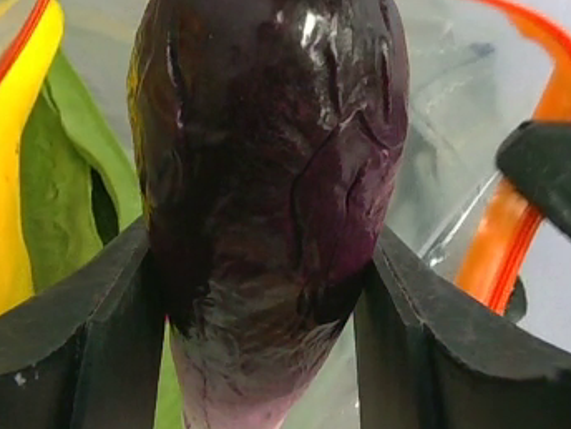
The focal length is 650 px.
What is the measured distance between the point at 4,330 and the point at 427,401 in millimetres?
53

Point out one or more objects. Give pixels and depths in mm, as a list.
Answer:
- purple eggplant (264, 90): 78 mm

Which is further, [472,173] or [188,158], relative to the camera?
[472,173]

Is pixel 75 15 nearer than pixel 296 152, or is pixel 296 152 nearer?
pixel 296 152

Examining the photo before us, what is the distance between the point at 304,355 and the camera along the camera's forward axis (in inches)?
4.77

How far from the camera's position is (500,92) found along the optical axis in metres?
0.735

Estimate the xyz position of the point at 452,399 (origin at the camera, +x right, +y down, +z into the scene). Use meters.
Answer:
(0.017, 0.018, 0.067)

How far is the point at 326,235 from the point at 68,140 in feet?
0.728

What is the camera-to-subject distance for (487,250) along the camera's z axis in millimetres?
147

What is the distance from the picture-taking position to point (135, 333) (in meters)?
0.109

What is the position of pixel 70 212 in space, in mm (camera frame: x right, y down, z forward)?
(-95, -1, 286)

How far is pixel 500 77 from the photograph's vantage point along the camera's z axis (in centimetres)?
73.6

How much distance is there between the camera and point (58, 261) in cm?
27.9

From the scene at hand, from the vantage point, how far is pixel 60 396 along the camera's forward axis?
0.233ft

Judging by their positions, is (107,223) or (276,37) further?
(107,223)

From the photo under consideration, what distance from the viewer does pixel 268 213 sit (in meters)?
0.091

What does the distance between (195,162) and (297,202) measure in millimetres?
15

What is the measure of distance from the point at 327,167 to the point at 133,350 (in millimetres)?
47
